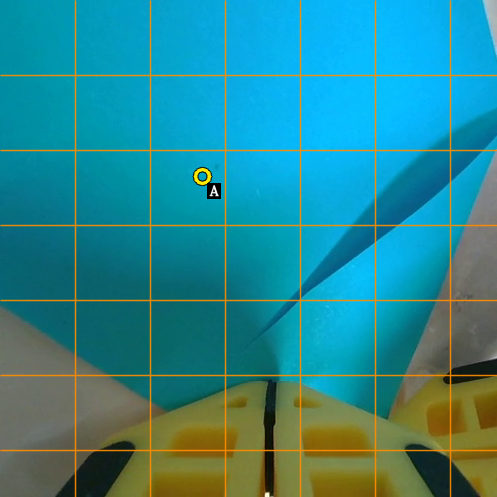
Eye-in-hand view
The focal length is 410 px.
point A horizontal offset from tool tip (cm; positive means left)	1.1
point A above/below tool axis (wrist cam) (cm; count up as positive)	5.4
